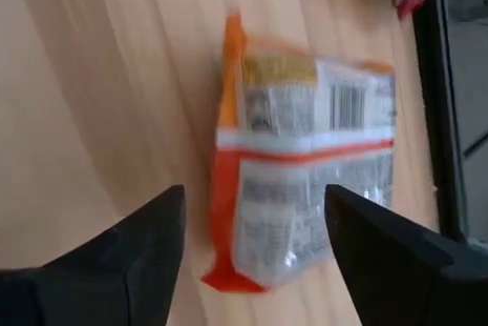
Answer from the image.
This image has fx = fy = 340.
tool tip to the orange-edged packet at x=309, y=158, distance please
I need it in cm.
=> 4.0 cm
